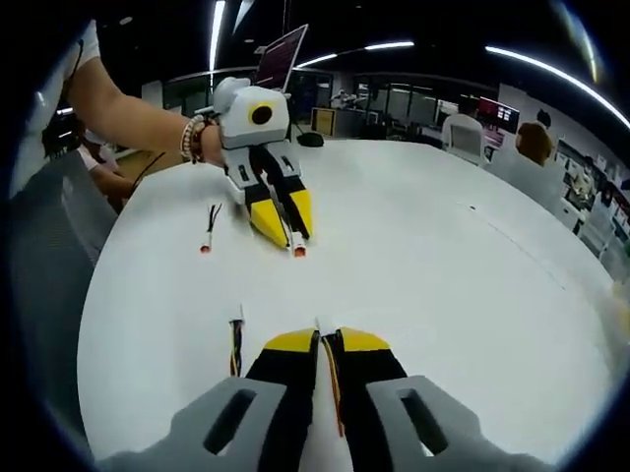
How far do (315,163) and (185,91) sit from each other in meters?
6.373

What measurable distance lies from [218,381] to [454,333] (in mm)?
173

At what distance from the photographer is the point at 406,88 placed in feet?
12.992

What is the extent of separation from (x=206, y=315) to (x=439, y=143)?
14.187ft

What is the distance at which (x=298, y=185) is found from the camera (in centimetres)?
20.6

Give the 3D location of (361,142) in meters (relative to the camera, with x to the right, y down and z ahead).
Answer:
(0.142, -0.351, 0.684)

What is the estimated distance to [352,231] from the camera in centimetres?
22.8

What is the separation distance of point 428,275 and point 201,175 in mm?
432

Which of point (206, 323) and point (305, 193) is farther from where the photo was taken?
point (305, 193)

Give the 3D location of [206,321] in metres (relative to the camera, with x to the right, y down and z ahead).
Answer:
(-0.087, 0.061, 0.129)

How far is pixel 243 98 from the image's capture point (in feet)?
0.530

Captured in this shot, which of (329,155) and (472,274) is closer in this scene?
(472,274)

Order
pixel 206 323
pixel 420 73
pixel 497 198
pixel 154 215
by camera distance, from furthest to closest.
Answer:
pixel 420 73 > pixel 497 198 > pixel 154 215 > pixel 206 323

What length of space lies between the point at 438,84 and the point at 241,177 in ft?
18.959

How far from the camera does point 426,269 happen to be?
0.606 feet

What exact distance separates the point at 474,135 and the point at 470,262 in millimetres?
2248

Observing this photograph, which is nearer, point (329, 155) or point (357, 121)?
point (329, 155)

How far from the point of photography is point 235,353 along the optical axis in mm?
113

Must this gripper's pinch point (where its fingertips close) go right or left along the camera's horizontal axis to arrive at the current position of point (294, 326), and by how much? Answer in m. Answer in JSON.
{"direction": "left", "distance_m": 0.030}

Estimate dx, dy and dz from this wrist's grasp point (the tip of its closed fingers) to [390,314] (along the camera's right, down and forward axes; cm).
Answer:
(4.1, 0.2, 1.8)

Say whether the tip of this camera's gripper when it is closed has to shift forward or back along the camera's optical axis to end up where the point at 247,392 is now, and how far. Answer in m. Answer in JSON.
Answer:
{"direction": "back", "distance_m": 0.076}

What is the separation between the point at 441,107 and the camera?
146.32 inches

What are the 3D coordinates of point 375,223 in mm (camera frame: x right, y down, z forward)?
(64, -18, 244)

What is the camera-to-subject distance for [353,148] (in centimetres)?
57.5

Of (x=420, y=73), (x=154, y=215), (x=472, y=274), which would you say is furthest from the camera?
(x=420, y=73)

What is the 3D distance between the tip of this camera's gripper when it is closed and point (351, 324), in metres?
0.015

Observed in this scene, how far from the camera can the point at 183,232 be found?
210mm
